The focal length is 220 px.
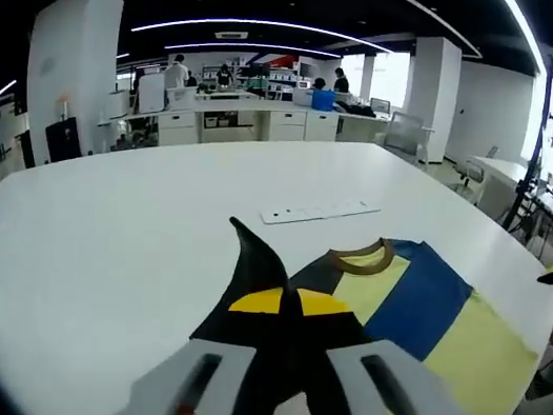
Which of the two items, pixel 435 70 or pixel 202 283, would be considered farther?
pixel 435 70

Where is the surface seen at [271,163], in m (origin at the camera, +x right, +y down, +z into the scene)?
(-0.016, -0.147, 0.740)

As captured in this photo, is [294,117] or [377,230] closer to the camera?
[377,230]

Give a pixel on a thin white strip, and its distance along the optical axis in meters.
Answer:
(320, 211), 0.504 meters

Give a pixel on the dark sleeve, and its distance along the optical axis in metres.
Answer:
(316, 275), 0.333 metres

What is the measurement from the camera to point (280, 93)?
5.118 meters

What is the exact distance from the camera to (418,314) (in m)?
0.256

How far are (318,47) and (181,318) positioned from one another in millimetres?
7684

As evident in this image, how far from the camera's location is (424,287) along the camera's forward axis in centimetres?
30.0

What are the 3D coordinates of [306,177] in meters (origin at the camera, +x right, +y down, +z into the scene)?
(0.090, -0.090, 0.658)

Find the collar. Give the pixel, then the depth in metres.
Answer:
(362,257), 0.369 metres

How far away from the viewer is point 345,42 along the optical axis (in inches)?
211.59

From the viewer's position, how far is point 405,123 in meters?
2.417

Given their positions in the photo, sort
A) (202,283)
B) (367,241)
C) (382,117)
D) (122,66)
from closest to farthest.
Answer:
(202,283) → (367,241) → (382,117) → (122,66)

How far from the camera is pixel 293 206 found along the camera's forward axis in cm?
51.2

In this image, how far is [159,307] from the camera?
26.2cm

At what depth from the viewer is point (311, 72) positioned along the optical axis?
15.595ft

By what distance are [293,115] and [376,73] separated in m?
4.913

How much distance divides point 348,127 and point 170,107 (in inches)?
96.42

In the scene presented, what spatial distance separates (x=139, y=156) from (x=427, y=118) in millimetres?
4566
